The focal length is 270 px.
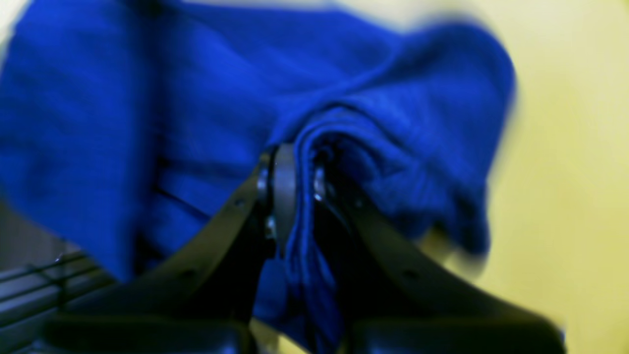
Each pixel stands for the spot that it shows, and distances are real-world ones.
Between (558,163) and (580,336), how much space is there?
7.7cm

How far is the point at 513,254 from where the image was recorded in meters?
0.12

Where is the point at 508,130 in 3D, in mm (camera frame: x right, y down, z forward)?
(85, -21, 117)

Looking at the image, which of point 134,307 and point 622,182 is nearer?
point 134,307

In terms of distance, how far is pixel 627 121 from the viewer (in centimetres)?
10.9

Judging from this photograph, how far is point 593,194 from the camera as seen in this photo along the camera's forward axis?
11.3 centimetres

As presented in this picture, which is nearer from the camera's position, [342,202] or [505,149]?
[342,202]

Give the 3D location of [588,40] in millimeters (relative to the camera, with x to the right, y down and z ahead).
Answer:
(115, -57, 111)

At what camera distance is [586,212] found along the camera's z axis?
0.11m

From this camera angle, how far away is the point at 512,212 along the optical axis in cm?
12.2

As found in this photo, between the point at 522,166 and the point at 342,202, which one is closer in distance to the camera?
the point at 342,202

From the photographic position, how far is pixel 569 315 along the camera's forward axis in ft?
0.39

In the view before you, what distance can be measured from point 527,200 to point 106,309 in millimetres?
152

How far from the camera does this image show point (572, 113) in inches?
4.47

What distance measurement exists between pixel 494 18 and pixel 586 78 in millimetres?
46

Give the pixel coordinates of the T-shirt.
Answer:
(148, 99)

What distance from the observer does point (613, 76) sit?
109 millimetres
